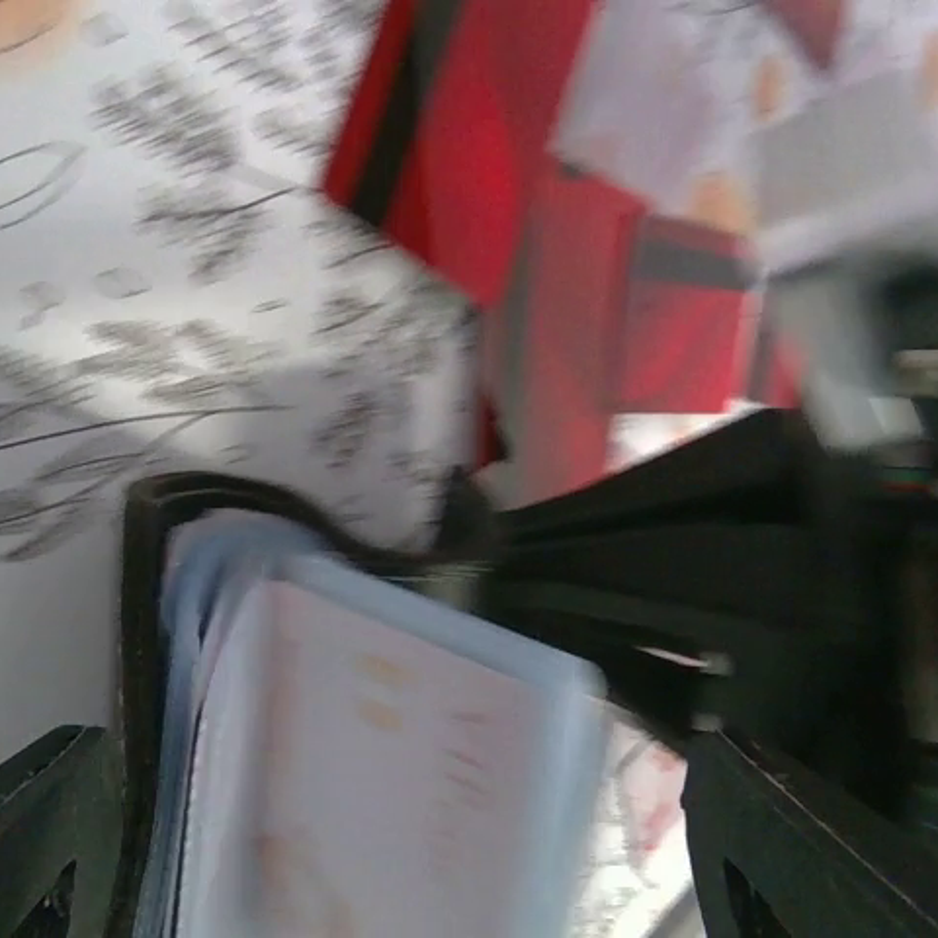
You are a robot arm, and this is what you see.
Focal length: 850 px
In the gripper's forward direction, the gap from the tips to the black card holder seen at column 170, row 499 measures 2 in.
Relative to my fingers, the black card holder seen at column 170, row 499 is on my left.
